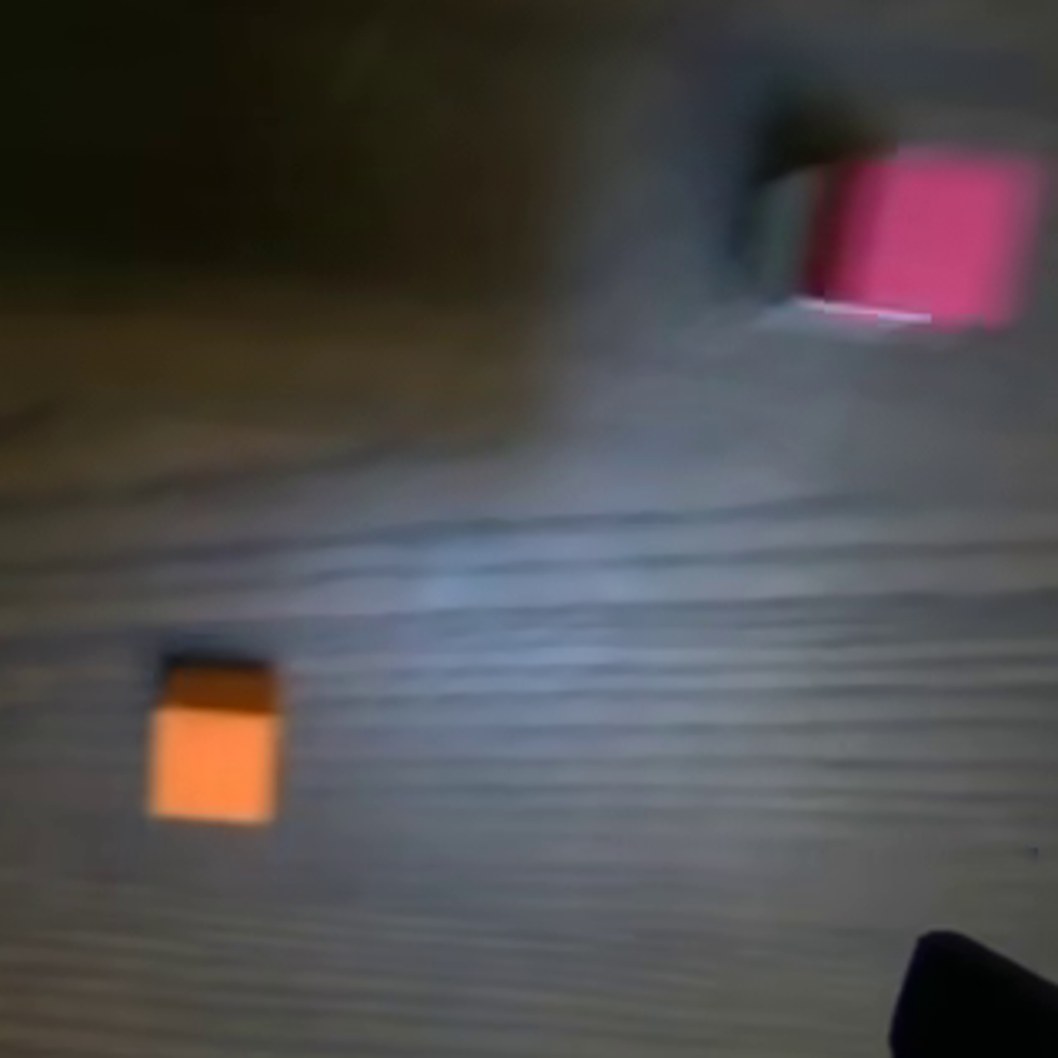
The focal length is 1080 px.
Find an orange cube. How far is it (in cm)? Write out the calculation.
Position in the image: (215, 722)
Opposite edges: (213, 819), (221, 665)
Size in the image = sqrt((221 - 213)**2 + (819 - 665)**2) = 154 px
Real size ~ 3.5 cm
Distance from the camera = focal length * real size / size in the image = 1080 * 3.5 / 154 = 24.5 cm
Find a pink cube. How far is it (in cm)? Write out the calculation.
Position in the image: (926, 215)
Opposite edges: (913, 320), (935, 151)
Size in the image = sqrt((935 - 913)**2 + (320 - 151)**2) = 170 px
Real size ~ 2.7 cm
Distance from the camera = focal length * real size / size in the image = 1080 * 2.7 / 170 = 17.2 cm
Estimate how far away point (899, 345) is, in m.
0.23
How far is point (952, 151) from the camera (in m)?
0.22
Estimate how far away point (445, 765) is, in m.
0.26
